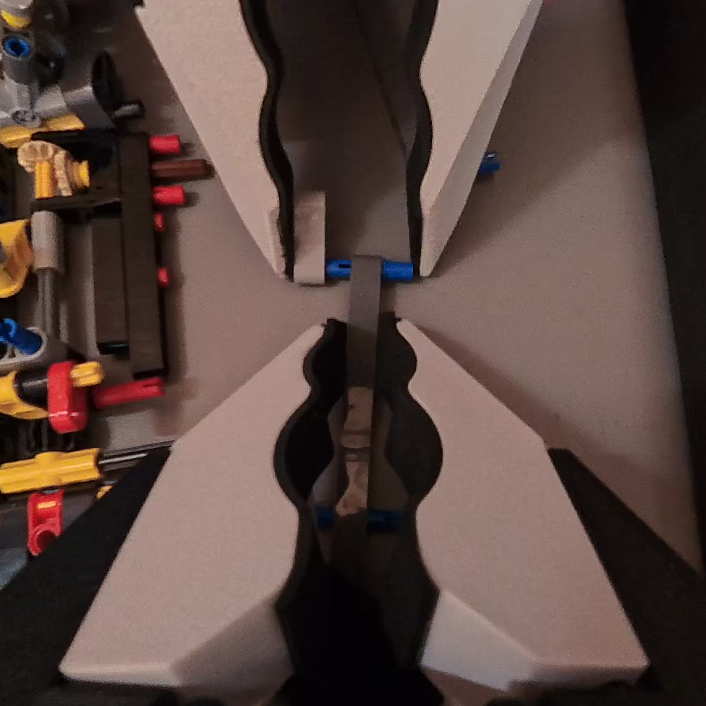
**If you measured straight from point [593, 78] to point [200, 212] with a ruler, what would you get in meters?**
Approx. 0.120 m.

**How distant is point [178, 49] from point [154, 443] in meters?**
Approx. 0.086 m.

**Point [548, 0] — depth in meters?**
Approx. 0.184 m.

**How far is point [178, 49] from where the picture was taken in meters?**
Approx. 0.118 m.

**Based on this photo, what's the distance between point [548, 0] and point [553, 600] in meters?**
Approx. 0.181 m.

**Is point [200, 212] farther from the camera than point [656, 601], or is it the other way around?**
Point [200, 212].

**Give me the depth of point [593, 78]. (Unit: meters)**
Approx. 0.175 m.

